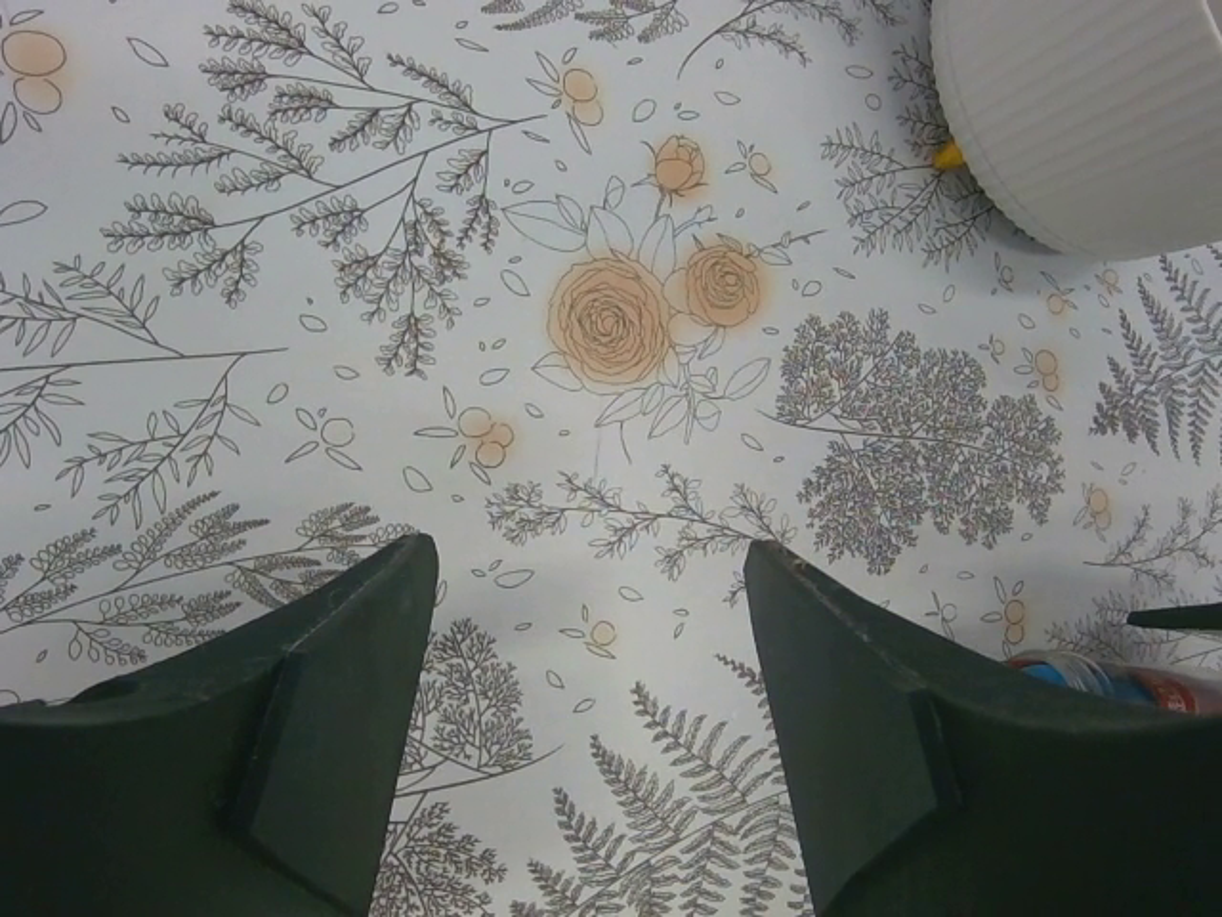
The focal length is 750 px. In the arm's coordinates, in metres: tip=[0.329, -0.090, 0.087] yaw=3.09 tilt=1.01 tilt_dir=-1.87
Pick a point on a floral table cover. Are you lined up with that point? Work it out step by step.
Floral table cover: at (600, 295)
Where the gripper would land if it went straight down: (505, 547)
Offset right in the picture: about 0.026 m
Offset up in the picture: about 0.074 m
Picture right, in the arm's axes = (cos(yaw), sin(yaw)) = (cos(3.09), sin(3.09)) = (-0.999, 0.052)
Picture up, in the arm's axes = (-sin(yaw), cos(yaw)) = (-0.052, -0.999)
Move = offset right * picture right + offset up * picture up = 0.026 * (-0.999, 0.052) + 0.074 * (-0.052, -0.999) = (-0.030, -0.073) m
Goal = tip + move = (0.329, -0.090) + (-0.030, -0.073) = (0.299, -0.163) m
Distance to move = sqrt((-0.030)^2 + (-0.073)^2) = 0.079 m
Lined up (within 0.02 m)? 0.079 >= 0.02, so no
